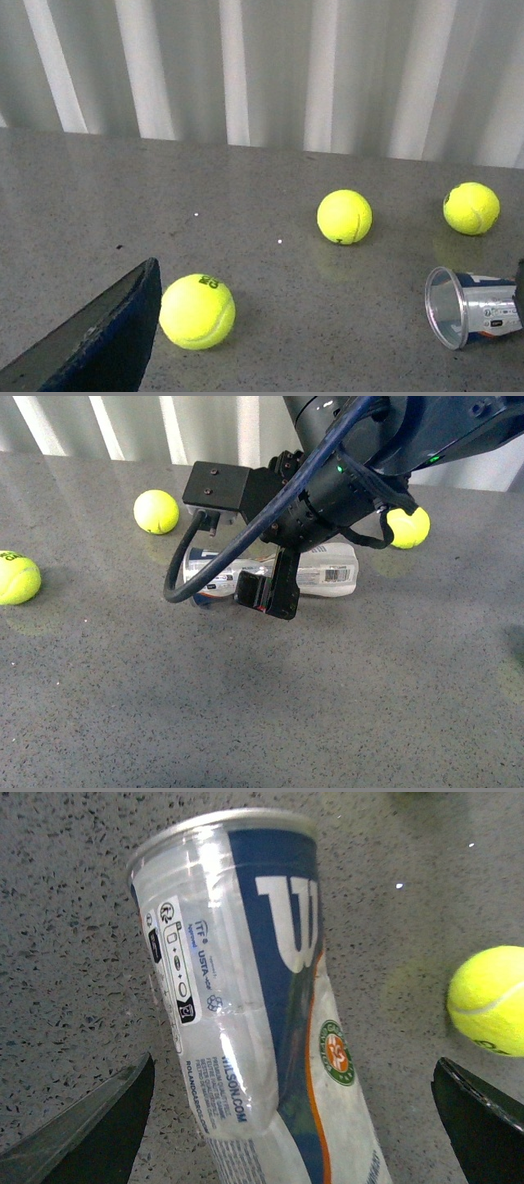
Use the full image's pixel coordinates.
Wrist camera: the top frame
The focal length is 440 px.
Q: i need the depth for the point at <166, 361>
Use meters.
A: About 0.401 m from the camera.
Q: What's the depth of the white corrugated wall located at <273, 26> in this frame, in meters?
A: Close to 0.657 m.
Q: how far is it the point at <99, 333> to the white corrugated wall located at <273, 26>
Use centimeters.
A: Best guess: 64.8 cm.
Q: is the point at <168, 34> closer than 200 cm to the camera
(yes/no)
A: Yes.
